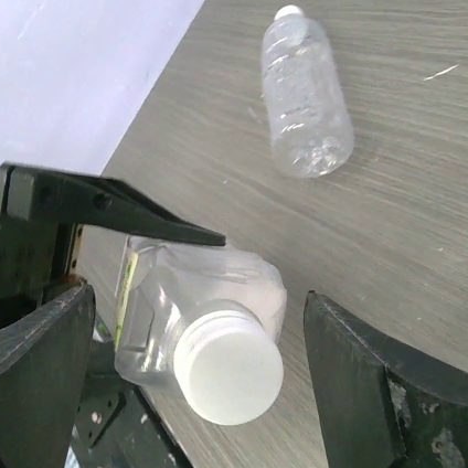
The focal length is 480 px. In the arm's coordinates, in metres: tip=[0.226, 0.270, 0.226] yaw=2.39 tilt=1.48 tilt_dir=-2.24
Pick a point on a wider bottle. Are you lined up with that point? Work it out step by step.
Wider bottle: at (201, 296)
Spot straight below the gripper: (446, 418)
Offset right in the picture ~ -0.035 m
Offset up in the picture ~ 0.029 m
Picture right, in the arm's axes = (cos(yaw), sin(yaw)) = (cos(2.39), sin(2.39)) = (-0.731, 0.683)
Picture up, in the arm's axes = (-sin(yaw), cos(yaw)) = (-0.683, -0.731)
Move = offset right * picture right + offset up * picture up = -0.035 * (-0.731, 0.683) + 0.029 * (-0.683, -0.731) = (0.006, -0.045) m
New position = tip + move = (0.226, 0.270) + (0.006, -0.045) = (0.232, 0.225) m
Distance to move = sqrt(0.006**2 + (-0.045)**2) = 0.045 m
Lined up (within 0.02 m)? 0.045 >= 0.02, so no
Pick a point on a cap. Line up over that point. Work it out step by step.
Cap: at (227, 357)
Spot straight below the gripper: (446, 418)
Offset right in the picture ~ -0.016 m
Offset up in the picture ~ -0.005 m, ignoring height (the point only appears above the landing spot because of the viewpoint)
Picture right, in the arm's axes = (cos(yaw), sin(yaw)) = (cos(2.39), sin(2.39)) = (-0.731, 0.683)
Picture up, in the arm's axes = (-sin(yaw), cos(yaw)) = (-0.683, -0.731)
Move = offset right * picture right + offset up * picture up = -0.016 * (-0.731, 0.683) + (-0.005) * (-0.683, -0.731) = (0.015, -0.007) m
New position = tip + move = (0.226, 0.270) + (0.015, -0.007) = (0.241, 0.263) m
Distance to move = sqrt(0.015**2 + (-0.007)**2) = 0.017 m
Lined up to begin with (within 0.02 m)? 0.017 < 0.02, so yes
